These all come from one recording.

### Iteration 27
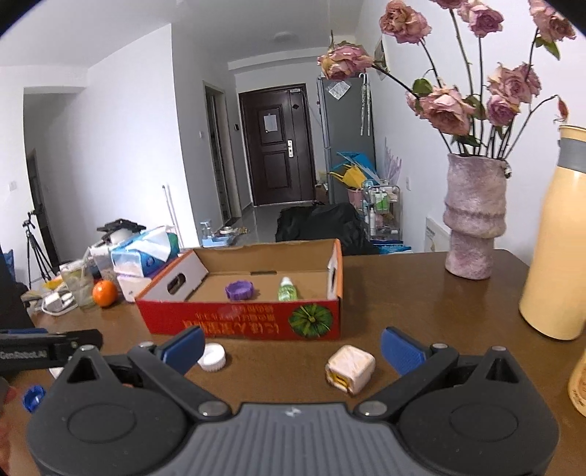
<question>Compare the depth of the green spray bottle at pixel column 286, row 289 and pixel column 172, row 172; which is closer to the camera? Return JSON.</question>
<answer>{"result": "green spray bottle at pixel column 286, row 289"}</answer>
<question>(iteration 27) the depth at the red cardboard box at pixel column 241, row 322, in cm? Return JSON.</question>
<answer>{"result_cm": 37.5}</answer>
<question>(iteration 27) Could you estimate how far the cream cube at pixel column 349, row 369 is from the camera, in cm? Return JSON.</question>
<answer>{"result_cm": 27.8}</answer>

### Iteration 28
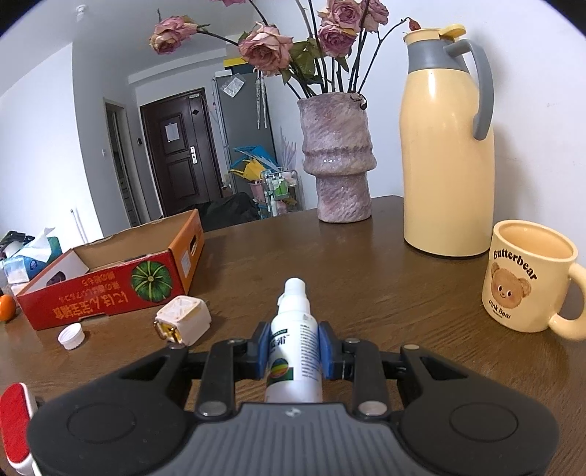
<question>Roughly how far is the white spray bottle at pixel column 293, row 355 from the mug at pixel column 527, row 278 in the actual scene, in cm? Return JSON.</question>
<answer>{"result_cm": 19.9}</answer>
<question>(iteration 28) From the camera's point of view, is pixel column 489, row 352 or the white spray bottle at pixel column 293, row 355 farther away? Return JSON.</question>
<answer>{"result": "pixel column 489, row 352"}</answer>
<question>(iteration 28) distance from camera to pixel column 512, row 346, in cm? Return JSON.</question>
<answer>{"result_cm": 17.2}</answer>
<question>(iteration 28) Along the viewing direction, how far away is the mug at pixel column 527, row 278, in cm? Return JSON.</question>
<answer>{"result_cm": 16.1}</answer>
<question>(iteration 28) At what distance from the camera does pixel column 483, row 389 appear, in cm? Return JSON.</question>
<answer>{"result_cm": 5.5}</answer>
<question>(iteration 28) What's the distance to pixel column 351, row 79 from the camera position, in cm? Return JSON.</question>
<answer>{"result_cm": 38.2}</answer>
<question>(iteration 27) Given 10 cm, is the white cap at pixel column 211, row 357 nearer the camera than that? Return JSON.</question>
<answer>{"result": false}</answer>
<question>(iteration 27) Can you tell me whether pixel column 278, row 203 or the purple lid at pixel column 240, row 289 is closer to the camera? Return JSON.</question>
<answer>{"result": "purple lid at pixel column 240, row 289"}</answer>
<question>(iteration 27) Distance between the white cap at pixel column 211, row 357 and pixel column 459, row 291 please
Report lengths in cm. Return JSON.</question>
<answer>{"result_cm": 43.4}</answer>
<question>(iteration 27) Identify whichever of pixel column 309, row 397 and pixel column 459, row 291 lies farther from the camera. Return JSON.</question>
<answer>{"result": "pixel column 459, row 291"}</answer>
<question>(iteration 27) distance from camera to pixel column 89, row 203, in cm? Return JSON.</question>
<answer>{"result_cm": 275.4}</answer>
